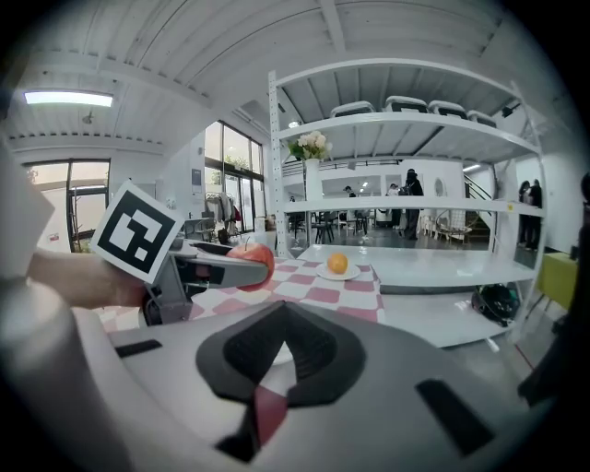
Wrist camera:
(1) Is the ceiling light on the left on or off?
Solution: The ceiling light on the left is on.
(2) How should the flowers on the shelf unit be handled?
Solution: Gently, without crushing the blooms
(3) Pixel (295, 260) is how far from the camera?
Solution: approx. 63.0 centimeters
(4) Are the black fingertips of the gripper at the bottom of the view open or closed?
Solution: Nearly closed
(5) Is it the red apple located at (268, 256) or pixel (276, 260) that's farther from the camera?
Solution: pixel (276, 260)
